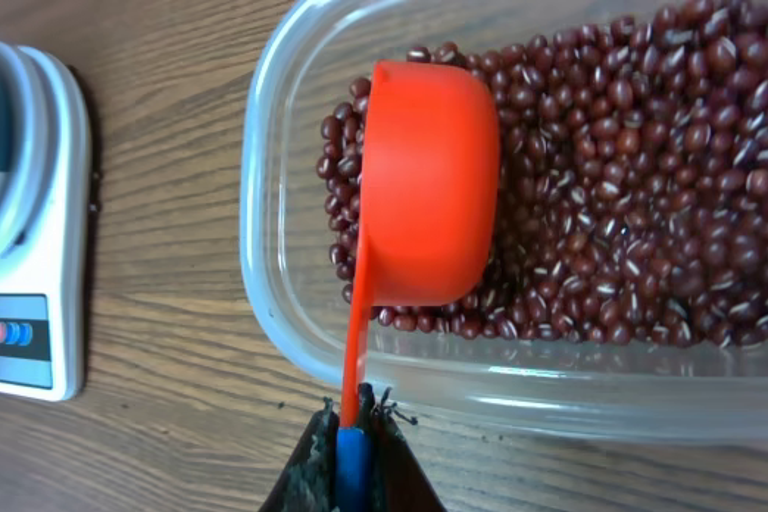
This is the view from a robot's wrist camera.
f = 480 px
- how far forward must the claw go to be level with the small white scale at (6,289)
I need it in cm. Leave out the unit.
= 18.3
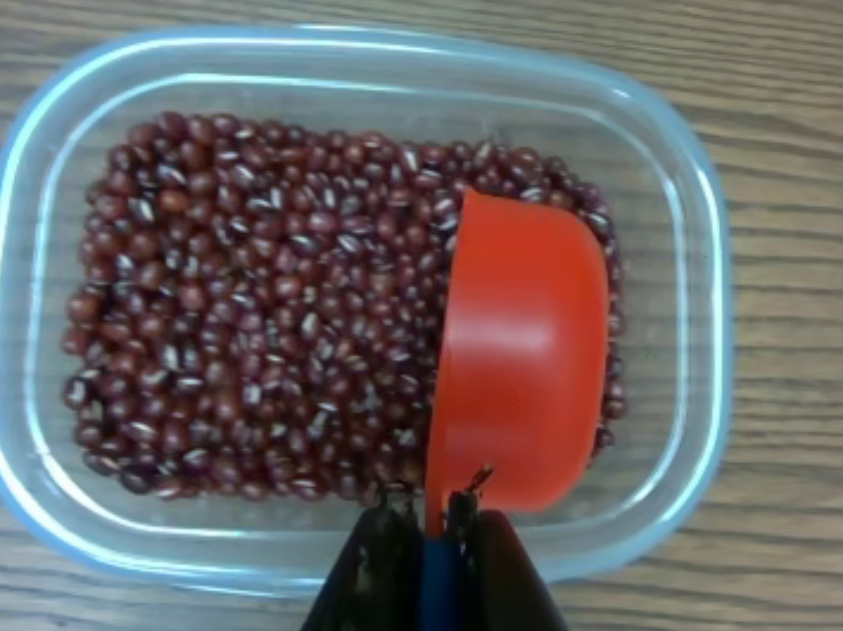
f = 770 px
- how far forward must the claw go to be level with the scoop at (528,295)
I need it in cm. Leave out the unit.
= 4.5
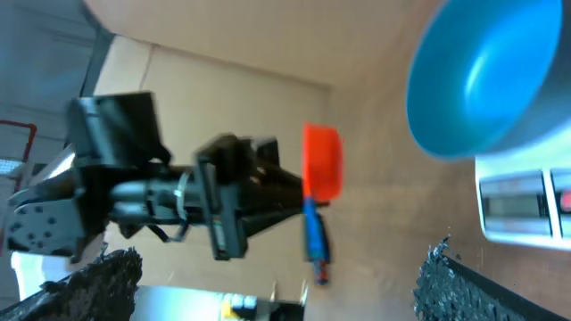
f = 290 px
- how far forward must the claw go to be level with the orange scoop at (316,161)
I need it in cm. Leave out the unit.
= 10.2
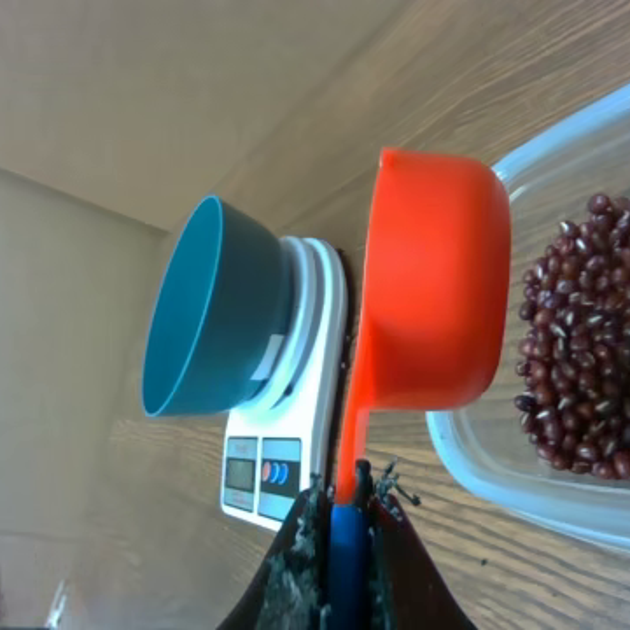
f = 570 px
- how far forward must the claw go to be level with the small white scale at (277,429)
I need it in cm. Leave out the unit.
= 26.2
